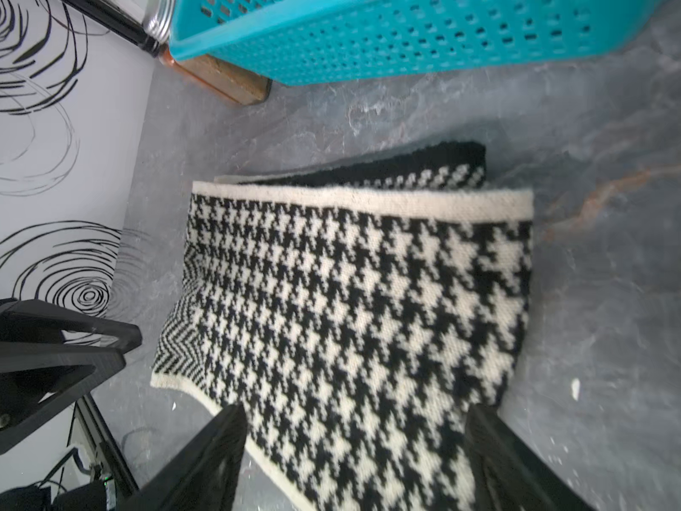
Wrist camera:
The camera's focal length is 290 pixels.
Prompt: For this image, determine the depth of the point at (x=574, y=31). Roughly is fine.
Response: 13 cm

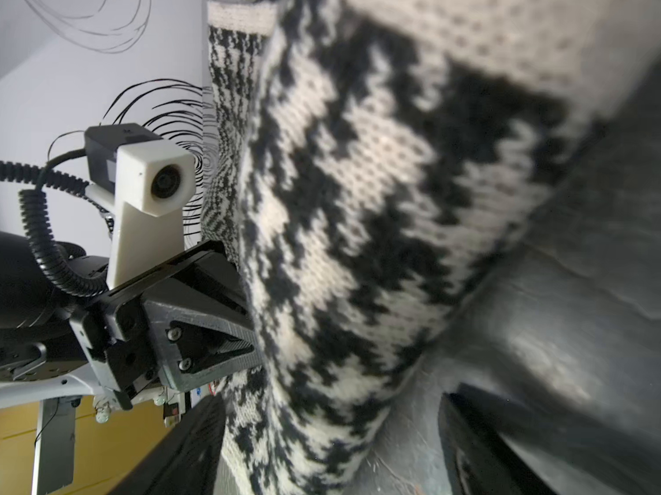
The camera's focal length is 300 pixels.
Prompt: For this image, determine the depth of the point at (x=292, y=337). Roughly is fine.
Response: 9 cm

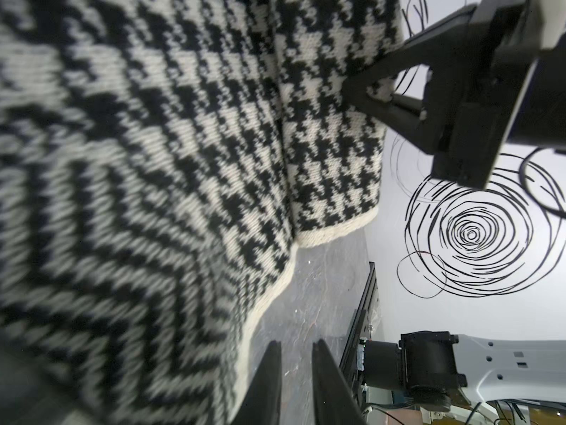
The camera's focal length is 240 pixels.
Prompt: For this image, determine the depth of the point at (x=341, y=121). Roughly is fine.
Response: 17 cm

